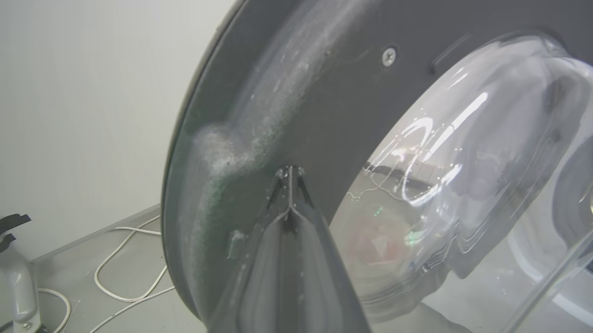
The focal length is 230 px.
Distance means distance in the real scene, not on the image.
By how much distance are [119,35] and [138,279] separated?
0.718 metres

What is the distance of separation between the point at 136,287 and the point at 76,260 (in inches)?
11.02

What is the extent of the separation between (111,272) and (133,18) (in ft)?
2.528

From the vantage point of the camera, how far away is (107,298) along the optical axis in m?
0.630

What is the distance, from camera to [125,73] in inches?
25.44

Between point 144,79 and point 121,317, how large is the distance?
2.230ft

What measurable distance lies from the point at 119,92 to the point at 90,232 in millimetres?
537

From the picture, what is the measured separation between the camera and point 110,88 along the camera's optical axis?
0.642 meters

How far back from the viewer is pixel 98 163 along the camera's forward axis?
71.8 centimetres

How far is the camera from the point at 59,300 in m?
0.609

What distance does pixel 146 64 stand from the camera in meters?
0.667

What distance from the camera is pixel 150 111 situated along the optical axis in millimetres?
736

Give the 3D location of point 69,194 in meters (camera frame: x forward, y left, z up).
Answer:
(0.704, 0.730, -0.108)

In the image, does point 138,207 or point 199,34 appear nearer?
point 199,34

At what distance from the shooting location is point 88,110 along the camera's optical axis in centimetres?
63.7

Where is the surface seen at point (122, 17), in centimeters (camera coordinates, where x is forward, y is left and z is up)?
(58.0, 46.1, 38.2)

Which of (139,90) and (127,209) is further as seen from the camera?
(127,209)

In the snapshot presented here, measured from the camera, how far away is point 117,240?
819mm

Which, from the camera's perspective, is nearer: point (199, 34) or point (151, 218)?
point (199, 34)

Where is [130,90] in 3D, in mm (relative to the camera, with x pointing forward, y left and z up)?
(675, 498, 214)

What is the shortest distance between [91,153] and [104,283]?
40.4 centimetres
